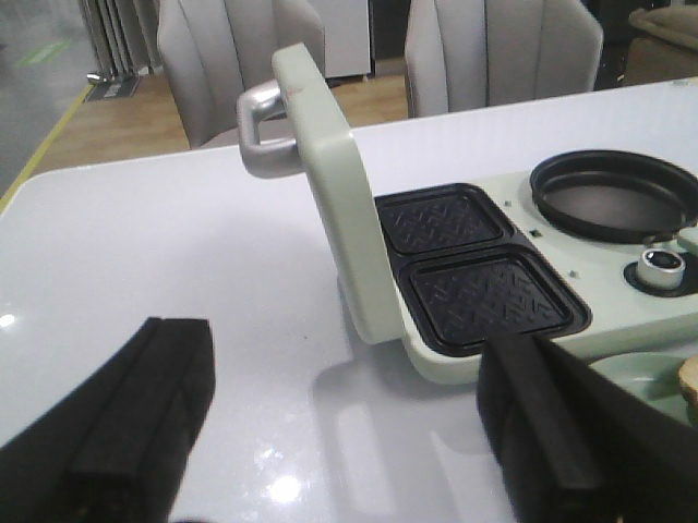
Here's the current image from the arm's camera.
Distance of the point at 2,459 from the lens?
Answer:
~68 mm
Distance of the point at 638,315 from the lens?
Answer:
~417 mm
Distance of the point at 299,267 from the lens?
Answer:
~595 mm
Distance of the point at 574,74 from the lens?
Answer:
~1296 mm
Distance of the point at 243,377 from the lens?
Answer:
~471 mm
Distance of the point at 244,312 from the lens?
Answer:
~542 mm
